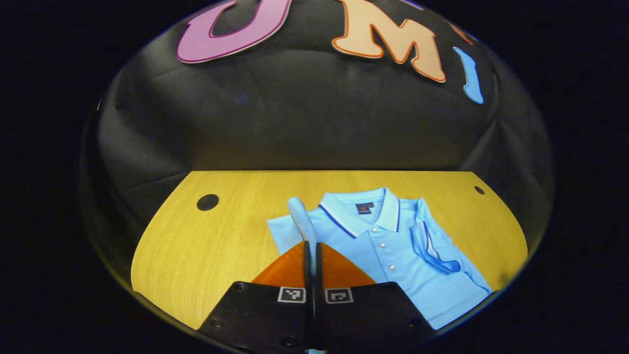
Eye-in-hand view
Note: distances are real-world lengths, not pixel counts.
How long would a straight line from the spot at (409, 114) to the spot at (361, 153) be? approx. 0.176 meters
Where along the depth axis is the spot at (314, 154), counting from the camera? approx. 0.381 meters
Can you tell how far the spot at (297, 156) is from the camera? approx. 0.382 meters
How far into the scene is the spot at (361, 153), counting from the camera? approx. 0.388 meters
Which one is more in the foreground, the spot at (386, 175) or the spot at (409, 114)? the spot at (409, 114)
